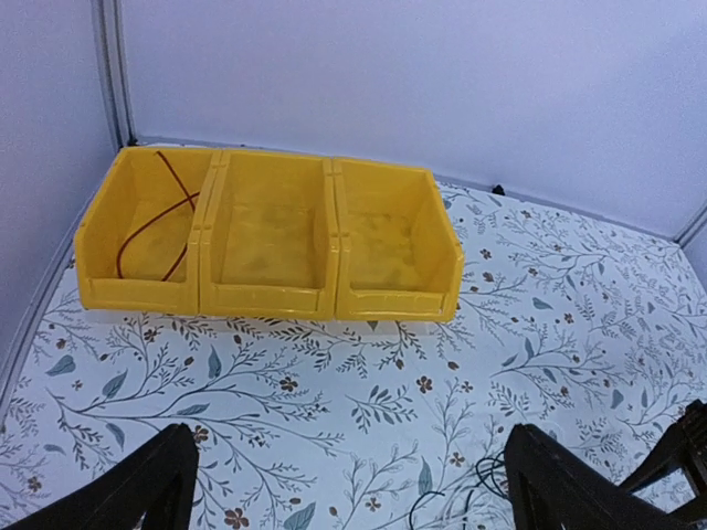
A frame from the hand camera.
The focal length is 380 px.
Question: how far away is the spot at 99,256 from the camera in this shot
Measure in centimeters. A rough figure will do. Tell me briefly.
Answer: 31 cm, roughly.

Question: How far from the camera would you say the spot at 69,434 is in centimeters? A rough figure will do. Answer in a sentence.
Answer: It's about 24 cm away.

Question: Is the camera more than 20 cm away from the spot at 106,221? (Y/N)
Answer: Y.

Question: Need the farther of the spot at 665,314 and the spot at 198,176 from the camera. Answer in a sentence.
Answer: The spot at 665,314 is farther.

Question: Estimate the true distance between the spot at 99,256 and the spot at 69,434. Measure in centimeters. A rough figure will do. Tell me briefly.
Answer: About 17 cm, straight-line.

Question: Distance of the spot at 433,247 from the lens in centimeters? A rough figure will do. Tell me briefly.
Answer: Maybe 40 cm.

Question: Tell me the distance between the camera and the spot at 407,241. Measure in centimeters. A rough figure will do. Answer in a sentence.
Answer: The depth is 45 cm.

